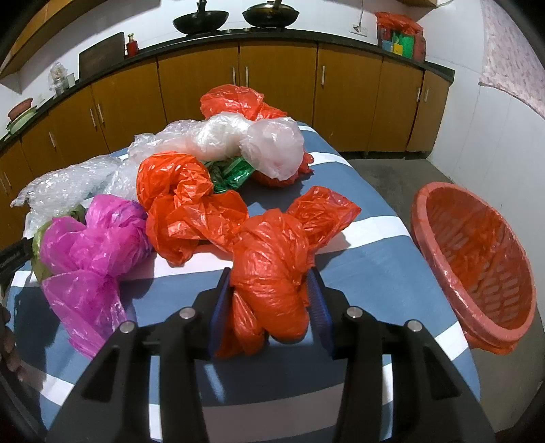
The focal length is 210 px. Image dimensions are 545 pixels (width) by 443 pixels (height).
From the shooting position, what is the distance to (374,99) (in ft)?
3.15

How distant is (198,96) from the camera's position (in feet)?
2.66

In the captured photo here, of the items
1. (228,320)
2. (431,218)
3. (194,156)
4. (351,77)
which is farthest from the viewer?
(351,77)

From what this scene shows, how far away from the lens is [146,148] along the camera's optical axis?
0.20m

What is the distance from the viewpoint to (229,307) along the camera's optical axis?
0.10 metres

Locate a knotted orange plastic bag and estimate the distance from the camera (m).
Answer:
[273,283], 0.093 m

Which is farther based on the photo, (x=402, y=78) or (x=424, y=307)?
(x=402, y=78)

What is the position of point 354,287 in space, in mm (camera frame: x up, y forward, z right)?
(-49, 143, 63)

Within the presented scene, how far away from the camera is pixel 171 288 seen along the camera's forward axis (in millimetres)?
145

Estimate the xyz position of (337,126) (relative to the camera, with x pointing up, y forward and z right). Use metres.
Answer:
(0.549, 1.066, 0.377)

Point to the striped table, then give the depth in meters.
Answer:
[375,266], 0.155 meters

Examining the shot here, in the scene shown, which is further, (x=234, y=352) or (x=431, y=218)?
(x=431, y=218)

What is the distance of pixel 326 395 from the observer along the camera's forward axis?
0.09 metres

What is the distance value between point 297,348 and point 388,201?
1.08 m

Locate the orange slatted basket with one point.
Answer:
[477,259]

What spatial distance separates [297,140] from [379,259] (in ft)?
0.39

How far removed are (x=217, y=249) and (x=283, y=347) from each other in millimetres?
97

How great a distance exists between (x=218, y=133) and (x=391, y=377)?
23.0 cm

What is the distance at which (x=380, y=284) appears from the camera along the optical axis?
0.469 feet

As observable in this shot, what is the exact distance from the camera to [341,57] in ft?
2.54
